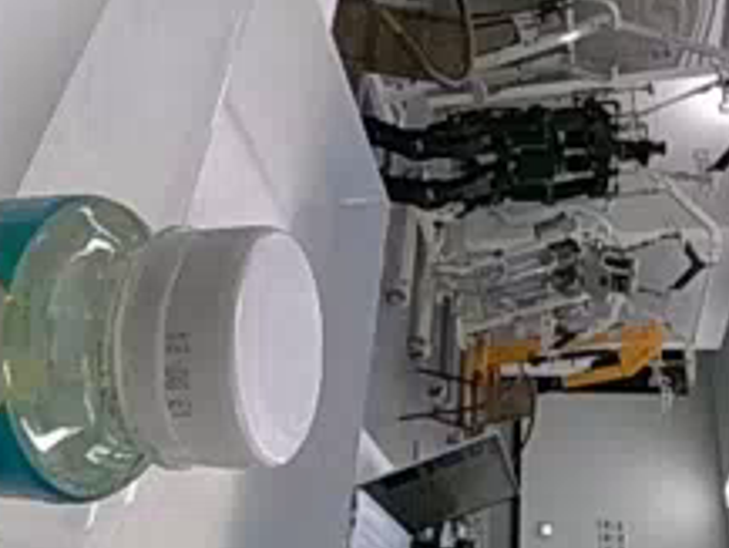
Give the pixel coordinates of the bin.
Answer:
[243,122]

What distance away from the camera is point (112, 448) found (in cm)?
11.3

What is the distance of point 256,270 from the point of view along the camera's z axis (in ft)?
0.361

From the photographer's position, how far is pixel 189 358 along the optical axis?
104 millimetres

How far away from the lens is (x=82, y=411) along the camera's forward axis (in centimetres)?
10.8

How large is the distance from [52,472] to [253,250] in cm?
4.8

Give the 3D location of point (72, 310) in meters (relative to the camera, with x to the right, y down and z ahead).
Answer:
(-0.045, 0.006, 0.107)

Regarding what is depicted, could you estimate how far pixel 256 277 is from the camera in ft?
0.361

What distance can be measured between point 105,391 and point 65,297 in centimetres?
1.6

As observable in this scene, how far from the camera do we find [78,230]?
4.46 inches

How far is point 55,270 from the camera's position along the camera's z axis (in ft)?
0.355

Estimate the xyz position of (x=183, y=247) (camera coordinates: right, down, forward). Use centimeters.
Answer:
(-2.8, -0.4, 11.1)

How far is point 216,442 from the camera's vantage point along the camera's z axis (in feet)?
0.355
